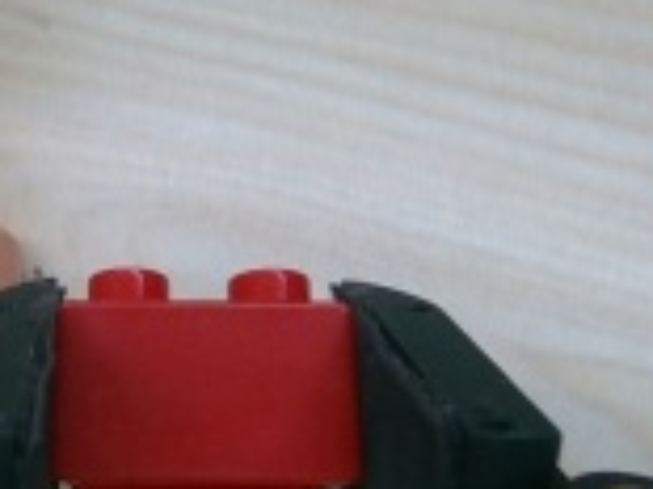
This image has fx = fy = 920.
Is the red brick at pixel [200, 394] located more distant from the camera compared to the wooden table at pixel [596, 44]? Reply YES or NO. NO
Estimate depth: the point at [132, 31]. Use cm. Somewhere near 18.7 cm.
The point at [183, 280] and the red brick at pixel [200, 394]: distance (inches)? About 3.0 in, straight-line.
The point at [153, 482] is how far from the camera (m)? Close to 0.088 m.
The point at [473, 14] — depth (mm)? 197 mm.
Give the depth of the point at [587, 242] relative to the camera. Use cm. Roughly 17.9 cm from the viewpoint.
